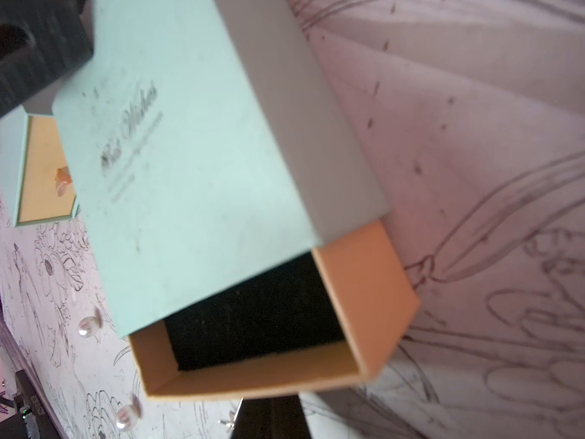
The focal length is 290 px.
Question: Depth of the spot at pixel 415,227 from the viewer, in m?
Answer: 0.073

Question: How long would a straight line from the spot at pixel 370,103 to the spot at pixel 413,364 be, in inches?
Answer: 2.5

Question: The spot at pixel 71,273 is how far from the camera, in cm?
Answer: 23.0

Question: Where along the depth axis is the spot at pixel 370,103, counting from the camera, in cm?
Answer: 7.3

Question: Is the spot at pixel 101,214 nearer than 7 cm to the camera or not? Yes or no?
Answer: no

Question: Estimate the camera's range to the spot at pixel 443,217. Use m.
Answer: 0.069

